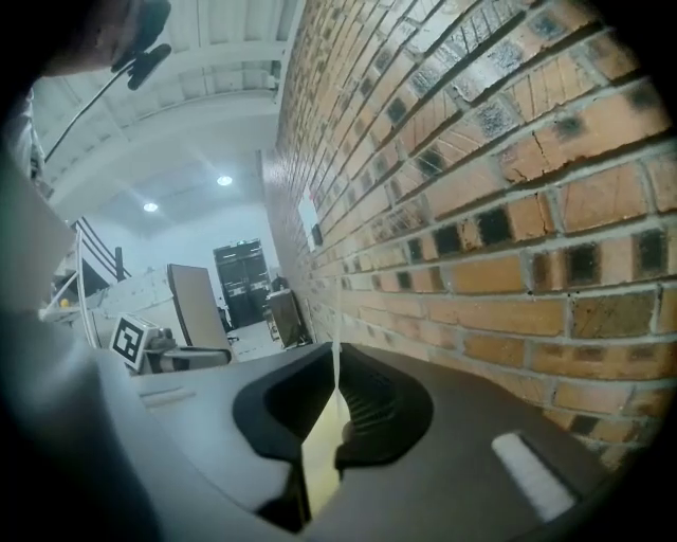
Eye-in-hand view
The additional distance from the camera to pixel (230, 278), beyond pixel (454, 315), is 481.1 cm.
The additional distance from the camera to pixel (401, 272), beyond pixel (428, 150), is 13.9 cm.
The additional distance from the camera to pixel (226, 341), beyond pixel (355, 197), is 178.3 cm.
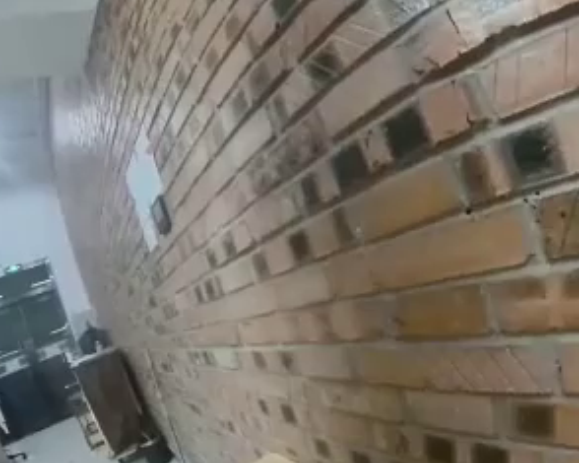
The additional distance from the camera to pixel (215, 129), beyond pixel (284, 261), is 8.5 cm.
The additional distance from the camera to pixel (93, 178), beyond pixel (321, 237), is 117.8 cm.
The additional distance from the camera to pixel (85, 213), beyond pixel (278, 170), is 174.4 cm.
